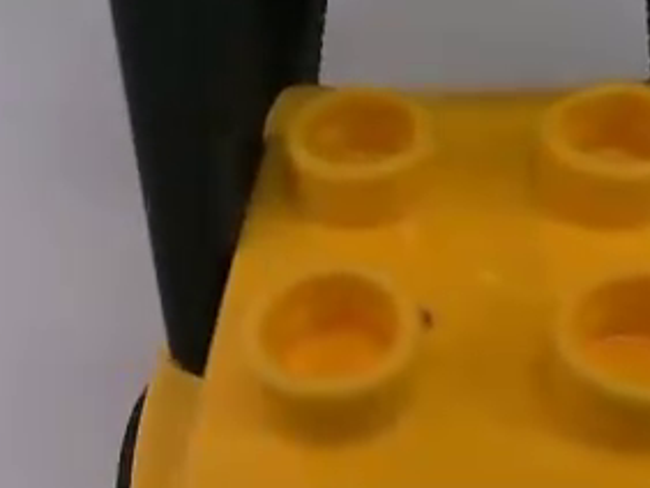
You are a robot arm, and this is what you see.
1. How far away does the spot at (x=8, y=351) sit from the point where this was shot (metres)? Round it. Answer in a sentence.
The distance from the camera to the spot at (x=8, y=351) is 0.13 metres.
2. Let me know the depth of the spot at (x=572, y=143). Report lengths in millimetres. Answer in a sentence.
Looking through the camera, the spot at (x=572, y=143) is about 60 millimetres away.
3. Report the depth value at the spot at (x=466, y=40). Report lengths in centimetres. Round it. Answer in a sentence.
The camera is separated from the spot at (x=466, y=40) by 17 centimetres.
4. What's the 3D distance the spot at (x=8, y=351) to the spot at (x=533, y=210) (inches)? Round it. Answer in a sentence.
As the crow flies, the spot at (x=8, y=351) to the spot at (x=533, y=210) is 4 inches.
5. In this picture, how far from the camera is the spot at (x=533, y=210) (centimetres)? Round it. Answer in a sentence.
The spot at (x=533, y=210) has a depth from the camera of 6 centimetres.
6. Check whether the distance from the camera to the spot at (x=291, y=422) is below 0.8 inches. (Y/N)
N
